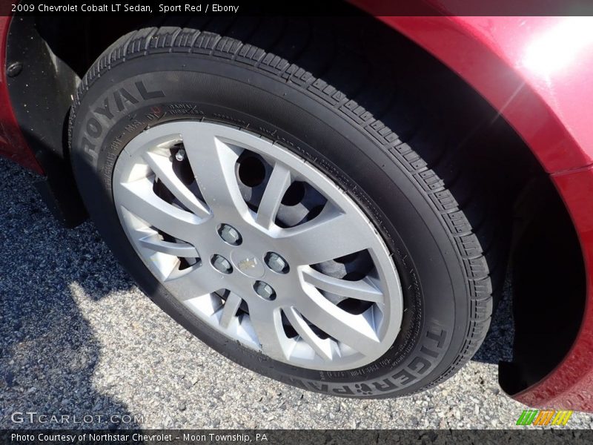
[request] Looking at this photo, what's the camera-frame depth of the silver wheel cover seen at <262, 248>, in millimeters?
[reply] 1043mm
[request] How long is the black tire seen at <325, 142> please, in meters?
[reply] 0.538m
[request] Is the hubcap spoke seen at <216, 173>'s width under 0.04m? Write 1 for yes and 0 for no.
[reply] 0
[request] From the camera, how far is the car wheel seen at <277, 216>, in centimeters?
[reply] 104.2cm
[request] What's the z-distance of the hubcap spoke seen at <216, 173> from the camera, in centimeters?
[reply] 100.0cm
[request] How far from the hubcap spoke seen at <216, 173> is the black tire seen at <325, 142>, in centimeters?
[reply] 15.7cm
